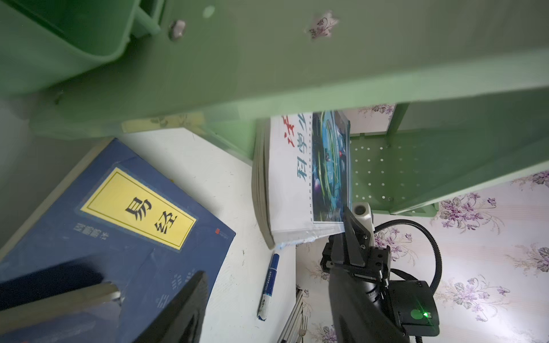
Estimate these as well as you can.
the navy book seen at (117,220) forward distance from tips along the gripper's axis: 4.6 cm
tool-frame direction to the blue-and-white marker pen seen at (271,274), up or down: down
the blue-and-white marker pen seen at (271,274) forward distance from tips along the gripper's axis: 23.6 cm
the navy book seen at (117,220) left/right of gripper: left
